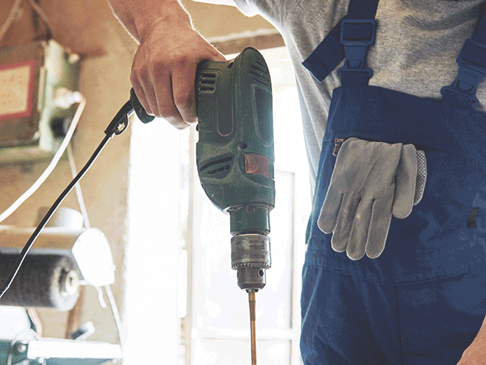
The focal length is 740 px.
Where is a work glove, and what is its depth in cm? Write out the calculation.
Pixel: (370, 194)
Endpoints: (336, 250), (401, 144)
Span in the image = sqrt((401 - 336)**2 + (250 - 144)**2) = 124 px
Actual span ~ 16.2 cm
Depth = focal length * actual span / span in the image = 740 * 16.2 / 124 = 96.7 cm
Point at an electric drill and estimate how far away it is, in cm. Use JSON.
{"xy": [237, 162], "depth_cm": 89.6}
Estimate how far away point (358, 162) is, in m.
0.974
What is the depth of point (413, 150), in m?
0.967
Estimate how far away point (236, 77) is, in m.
0.907
